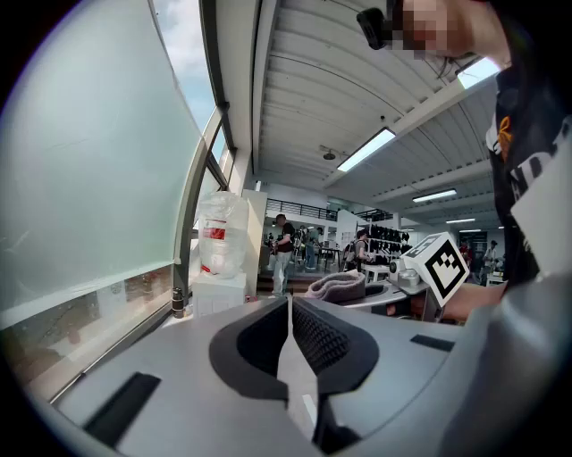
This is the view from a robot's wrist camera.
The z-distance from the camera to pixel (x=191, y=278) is 4.8ft.
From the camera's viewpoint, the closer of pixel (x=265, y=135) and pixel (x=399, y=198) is pixel (x=265, y=135).
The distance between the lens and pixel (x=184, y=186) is 3.3ft.
